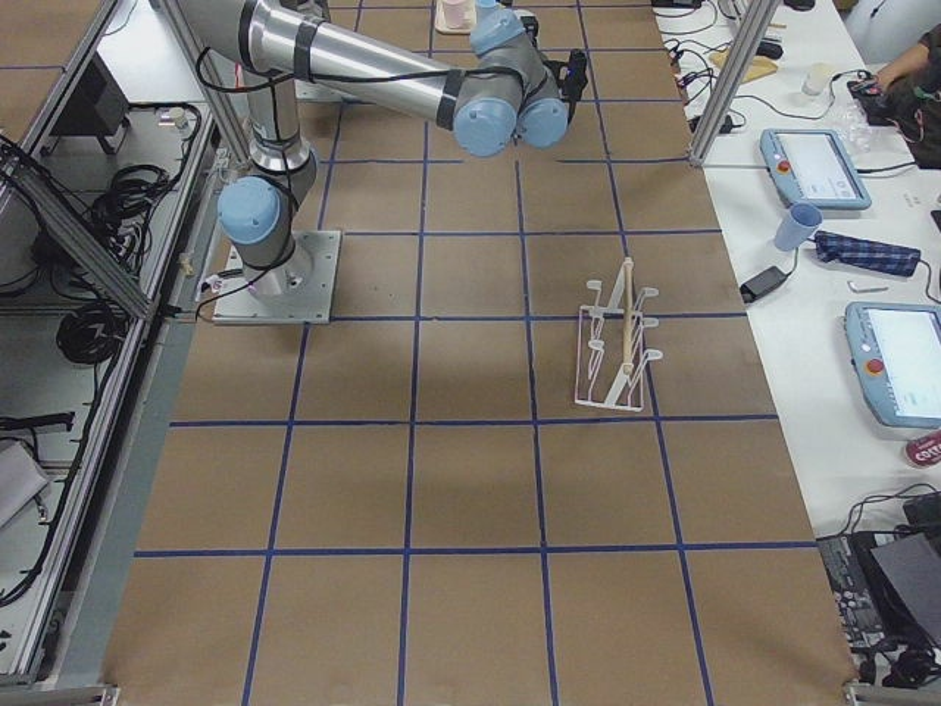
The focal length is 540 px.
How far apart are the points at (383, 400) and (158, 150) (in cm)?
203.7
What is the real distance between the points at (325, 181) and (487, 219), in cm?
43.2
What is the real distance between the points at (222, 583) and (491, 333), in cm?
67.9
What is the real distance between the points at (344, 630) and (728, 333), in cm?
93.9
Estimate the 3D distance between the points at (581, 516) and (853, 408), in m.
0.662
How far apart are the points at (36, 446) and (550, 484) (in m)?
1.673
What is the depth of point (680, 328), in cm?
116.0
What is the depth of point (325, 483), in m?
1.005
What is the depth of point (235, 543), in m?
0.951
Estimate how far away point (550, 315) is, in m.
1.180
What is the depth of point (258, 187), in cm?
103.9
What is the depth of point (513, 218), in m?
1.319
